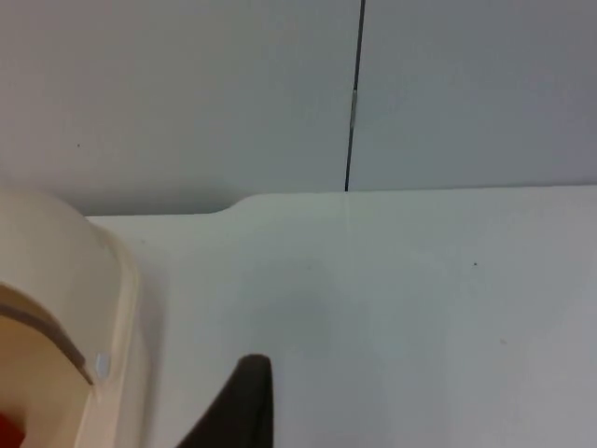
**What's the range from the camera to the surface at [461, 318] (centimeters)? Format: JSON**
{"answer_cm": 55}

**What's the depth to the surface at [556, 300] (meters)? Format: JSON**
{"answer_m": 0.56}

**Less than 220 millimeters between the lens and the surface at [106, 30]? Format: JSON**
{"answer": false}

